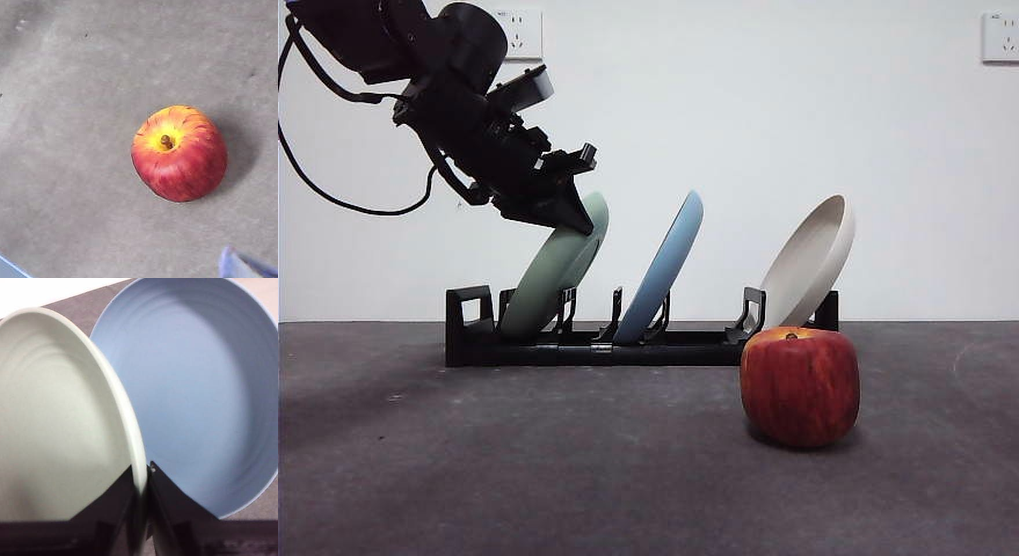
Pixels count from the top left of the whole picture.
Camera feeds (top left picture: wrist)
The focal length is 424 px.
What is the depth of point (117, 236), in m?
0.38
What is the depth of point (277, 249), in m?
0.32
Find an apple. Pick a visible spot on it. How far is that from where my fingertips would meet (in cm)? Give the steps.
Where the fingertips would meet: pixel (77, 259), depth ~ 13.4 cm
Apple: pixel (179, 154), depth ~ 30.9 cm
Ahead = object depth - fingertip depth = 30.9 - 13.4 = 17.5 cm
Right of the fingertips ~ 7.4 cm
Down from the fingertips ~ -4.3 cm
Distance = sqrt(ahead**2 + right**2 + down**2) = sqrt(17.5**2 + 7.4**2 + (-4.3)**2) = 19.5 cm
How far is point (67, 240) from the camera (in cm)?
39.5
